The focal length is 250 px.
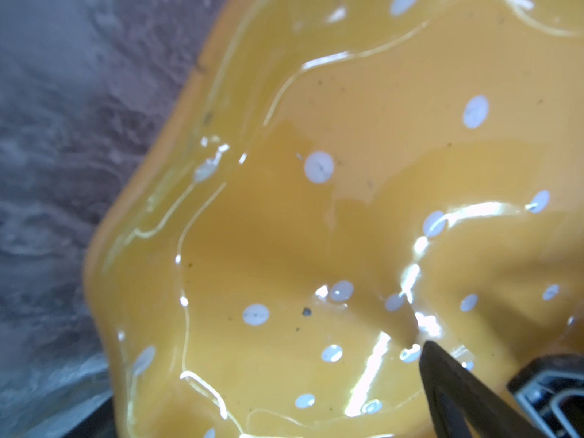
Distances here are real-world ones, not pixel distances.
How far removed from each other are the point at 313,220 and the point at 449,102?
49mm

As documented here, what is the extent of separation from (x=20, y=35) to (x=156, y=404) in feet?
0.304

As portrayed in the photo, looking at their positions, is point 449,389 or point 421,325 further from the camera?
point 421,325

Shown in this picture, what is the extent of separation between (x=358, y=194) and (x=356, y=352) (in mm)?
71

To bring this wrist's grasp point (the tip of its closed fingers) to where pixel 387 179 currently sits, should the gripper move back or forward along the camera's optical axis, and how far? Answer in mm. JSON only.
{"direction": "back", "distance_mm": 19}

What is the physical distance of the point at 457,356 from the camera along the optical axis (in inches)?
5.07

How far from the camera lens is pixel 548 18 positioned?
0.060m

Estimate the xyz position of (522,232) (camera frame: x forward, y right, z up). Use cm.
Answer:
(9.4, 9.2, -0.5)

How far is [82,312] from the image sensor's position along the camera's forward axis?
2.63 inches

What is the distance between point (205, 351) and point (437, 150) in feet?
0.325

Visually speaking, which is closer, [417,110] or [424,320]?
[417,110]

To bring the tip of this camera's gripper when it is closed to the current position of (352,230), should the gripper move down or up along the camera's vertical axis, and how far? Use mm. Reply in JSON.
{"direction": "up", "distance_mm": 46}

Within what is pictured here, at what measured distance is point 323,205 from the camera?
7.6cm

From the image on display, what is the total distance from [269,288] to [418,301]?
0.068 meters

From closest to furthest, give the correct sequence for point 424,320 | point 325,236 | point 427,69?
point 427,69 < point 325,236 < point 424,320

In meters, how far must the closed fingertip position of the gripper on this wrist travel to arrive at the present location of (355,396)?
0.053

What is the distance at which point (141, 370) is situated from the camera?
76 millimetres

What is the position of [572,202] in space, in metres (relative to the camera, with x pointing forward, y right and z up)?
(0.090, 0.108, 0.006)

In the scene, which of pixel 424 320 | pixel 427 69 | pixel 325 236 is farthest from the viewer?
pixel 424 320

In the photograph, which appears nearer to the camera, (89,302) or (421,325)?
(89,302)

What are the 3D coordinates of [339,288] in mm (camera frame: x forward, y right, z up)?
(93, 18, -25)

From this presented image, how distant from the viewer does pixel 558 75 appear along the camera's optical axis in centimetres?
6.7

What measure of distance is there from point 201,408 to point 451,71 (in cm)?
13.3

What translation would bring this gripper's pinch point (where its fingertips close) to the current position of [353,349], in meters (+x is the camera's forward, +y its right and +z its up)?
(0.013, 0.024, -0.004)

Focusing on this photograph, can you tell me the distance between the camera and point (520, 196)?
0.280 ft

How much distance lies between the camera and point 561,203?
0.089 metres

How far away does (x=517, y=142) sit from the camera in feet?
0.246
